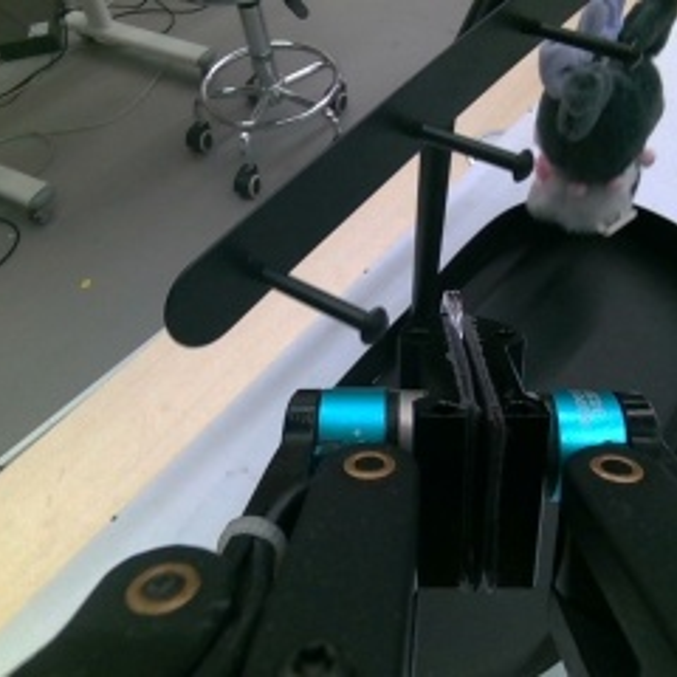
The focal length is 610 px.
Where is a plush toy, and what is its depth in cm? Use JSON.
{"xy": [599, 108], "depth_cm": 26.9}
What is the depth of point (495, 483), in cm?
8.3
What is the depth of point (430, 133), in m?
0.181
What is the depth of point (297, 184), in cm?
15.6
